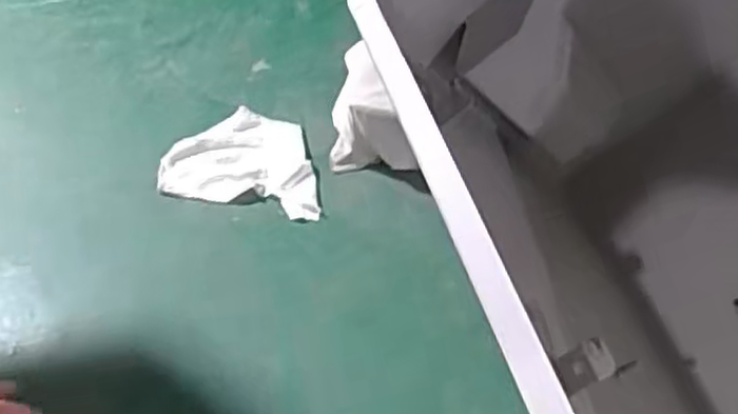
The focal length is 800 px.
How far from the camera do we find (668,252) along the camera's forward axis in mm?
610

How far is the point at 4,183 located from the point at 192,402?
558 mm

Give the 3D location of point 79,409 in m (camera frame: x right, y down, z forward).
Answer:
(-0.422, 0.295, 1.164)

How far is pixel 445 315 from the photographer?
126.7 cm

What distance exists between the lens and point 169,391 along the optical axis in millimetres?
1212

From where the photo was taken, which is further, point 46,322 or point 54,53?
point 54,53

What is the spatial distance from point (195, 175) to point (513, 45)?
103.0 cm

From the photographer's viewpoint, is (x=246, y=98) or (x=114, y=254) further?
(x=246, y=98)

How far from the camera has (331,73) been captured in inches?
66.60

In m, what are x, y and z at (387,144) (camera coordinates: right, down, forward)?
(0.033, -0.111, 1.421)

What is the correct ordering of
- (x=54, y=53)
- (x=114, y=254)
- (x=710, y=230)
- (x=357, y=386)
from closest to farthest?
(x=710, y=230), (x=357, y=386), (x=114, y=254), (x=54, y=53)

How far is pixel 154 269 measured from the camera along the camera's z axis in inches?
52.84

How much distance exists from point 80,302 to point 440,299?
1.917 ft

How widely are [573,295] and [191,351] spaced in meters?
0.81

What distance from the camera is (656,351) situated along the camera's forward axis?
0.61 meters

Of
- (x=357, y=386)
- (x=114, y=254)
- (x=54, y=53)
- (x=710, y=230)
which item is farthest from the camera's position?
(x=54, y=53)

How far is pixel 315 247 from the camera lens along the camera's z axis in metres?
1.37

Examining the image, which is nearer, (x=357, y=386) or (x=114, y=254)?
(x=357, y=386)

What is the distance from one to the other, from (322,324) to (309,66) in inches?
24.94

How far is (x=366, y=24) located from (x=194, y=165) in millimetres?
1057

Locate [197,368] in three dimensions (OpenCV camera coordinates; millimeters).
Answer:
(-266, 251, 1239)

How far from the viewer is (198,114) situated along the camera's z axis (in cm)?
156.2

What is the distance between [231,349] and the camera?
1.27 meters
